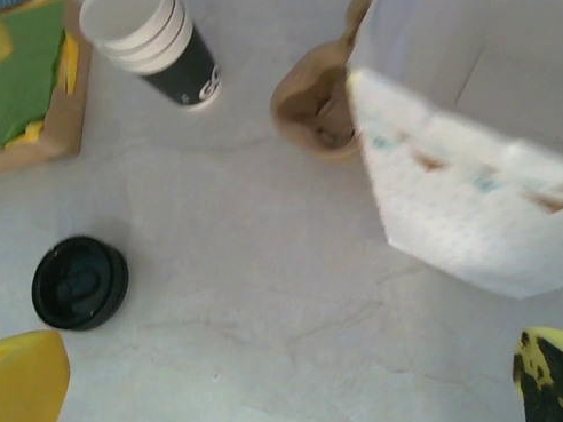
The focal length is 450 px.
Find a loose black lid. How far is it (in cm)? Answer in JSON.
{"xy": [79, 280], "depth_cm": 45.1}
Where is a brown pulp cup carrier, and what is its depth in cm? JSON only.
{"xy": [322, 96], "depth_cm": 43.9}
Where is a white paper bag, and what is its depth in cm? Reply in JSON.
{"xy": [516, 102], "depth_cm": 39.9}
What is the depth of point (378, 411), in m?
0.350
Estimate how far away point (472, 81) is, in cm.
41.8
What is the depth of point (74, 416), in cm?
42.5
